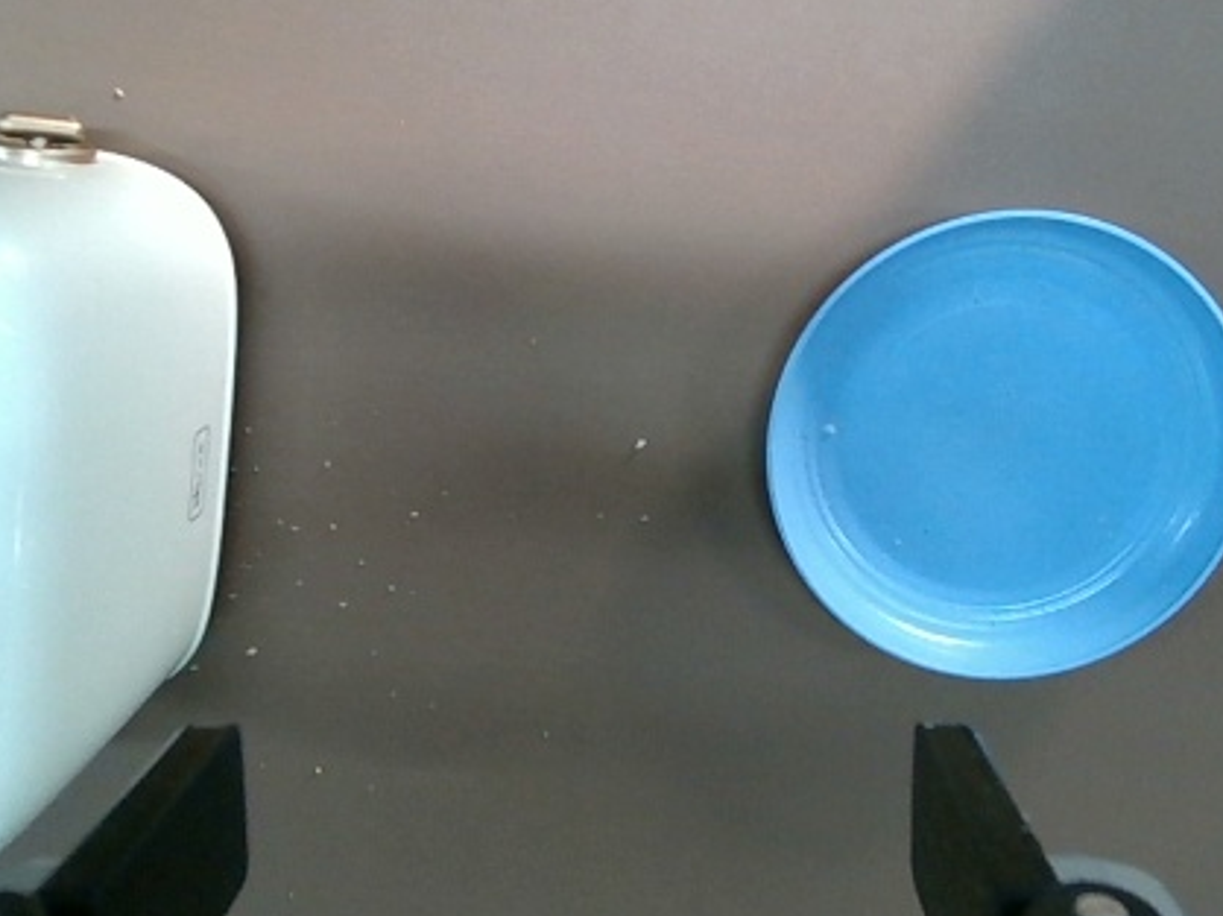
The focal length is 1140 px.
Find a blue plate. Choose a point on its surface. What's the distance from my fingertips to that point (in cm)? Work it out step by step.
Where the fingertips would meet: pixel (582, 748), depth ≈ 16.4 cm
Blue plate: pixel (1010, 431), depth ≈ 47.8 cm
Ahead = object depth - fingertip depth = 47.8 - 16.4 = 31.4 cm
Right of the fingertips ≈ 16.1 cm
Down from the fingertips ≈ -1.5 cm
Total distance = sqrt(ahead^2 + right^2 + down^2) = sqrt(31.4^2 + 16.1^2 + (-1.5)^2) = 35.3 cm
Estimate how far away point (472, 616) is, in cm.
50.3
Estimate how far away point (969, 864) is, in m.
0.119
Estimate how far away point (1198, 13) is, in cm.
45.1
